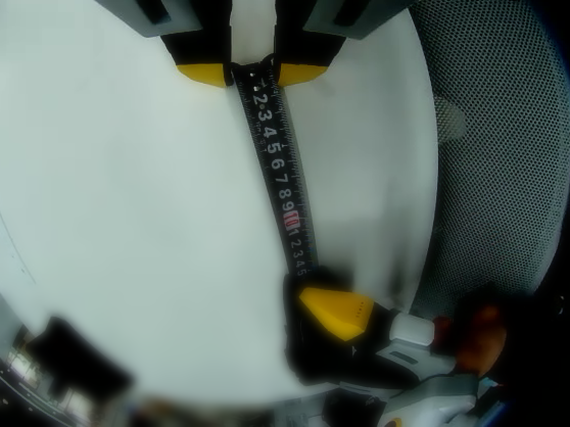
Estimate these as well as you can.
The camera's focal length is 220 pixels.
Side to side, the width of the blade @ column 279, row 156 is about 2 centimetres.
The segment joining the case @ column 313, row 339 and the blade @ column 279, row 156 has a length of 14 centimetres.
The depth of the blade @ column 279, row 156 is 12 centimetres.
